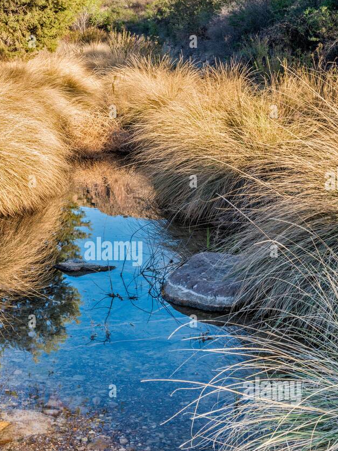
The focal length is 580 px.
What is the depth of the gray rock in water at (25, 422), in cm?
310.4
